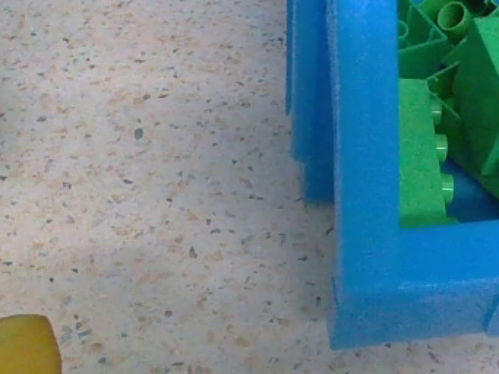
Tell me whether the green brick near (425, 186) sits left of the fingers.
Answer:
no
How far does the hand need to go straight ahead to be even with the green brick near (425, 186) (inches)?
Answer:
About 2.9 inches along the axis.
